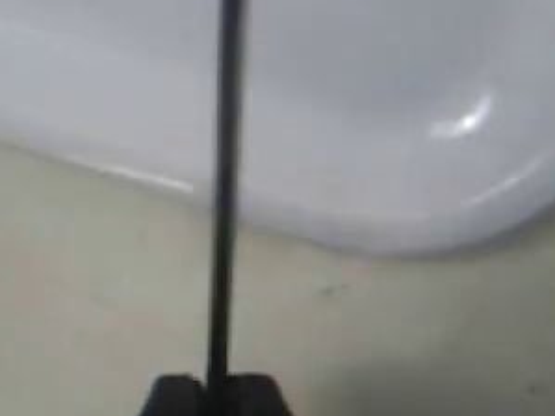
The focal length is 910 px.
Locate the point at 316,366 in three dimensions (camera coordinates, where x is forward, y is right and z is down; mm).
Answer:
(147, 6, 25)

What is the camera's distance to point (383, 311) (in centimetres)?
14.1

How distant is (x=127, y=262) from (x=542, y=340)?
64 mm

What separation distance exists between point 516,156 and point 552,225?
15mm

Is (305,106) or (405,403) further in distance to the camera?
(405,403)

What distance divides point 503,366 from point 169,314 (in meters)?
0.053

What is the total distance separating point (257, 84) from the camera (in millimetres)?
123

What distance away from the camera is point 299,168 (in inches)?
4.93

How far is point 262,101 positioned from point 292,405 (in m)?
0.054

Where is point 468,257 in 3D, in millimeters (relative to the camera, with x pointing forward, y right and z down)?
(136, 28, 7)

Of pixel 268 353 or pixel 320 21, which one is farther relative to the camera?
pixel 268 353

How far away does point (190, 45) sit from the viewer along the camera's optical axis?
12.1cm

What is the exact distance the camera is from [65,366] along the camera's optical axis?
14.9 centimetres

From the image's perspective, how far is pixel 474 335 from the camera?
0.468 ft

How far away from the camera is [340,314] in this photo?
5.58 inches

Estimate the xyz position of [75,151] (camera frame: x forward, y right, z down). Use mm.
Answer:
(127, -28, -8)

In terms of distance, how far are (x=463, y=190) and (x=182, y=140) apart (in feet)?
0.127

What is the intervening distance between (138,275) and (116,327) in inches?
0.42

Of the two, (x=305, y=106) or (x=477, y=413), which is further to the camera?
(x=477, y=413)

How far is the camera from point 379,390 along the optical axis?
0.148m

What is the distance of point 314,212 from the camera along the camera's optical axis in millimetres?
127
